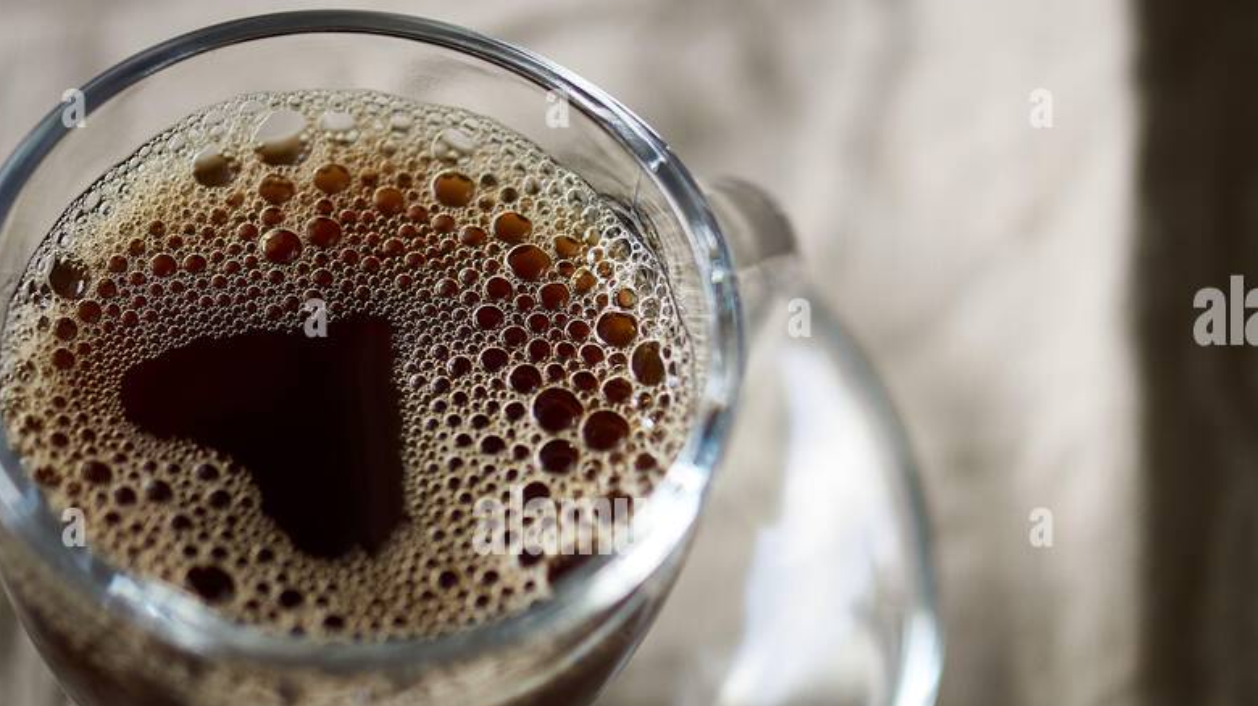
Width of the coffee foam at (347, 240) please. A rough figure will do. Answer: About 60 millimeters.
